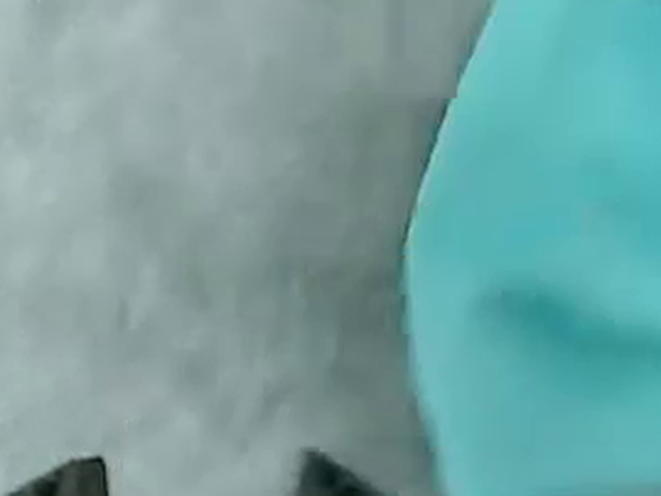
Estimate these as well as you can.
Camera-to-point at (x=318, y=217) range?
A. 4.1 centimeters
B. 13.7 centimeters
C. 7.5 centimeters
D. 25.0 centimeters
D. 25.0 centimeters
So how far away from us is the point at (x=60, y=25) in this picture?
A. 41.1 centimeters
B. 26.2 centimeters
B. 26.2 centimeters
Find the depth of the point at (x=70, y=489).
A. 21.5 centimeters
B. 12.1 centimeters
B. 12.1 centimeters
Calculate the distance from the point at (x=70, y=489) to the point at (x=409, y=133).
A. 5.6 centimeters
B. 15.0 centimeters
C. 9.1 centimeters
B. 15.0 centimeters
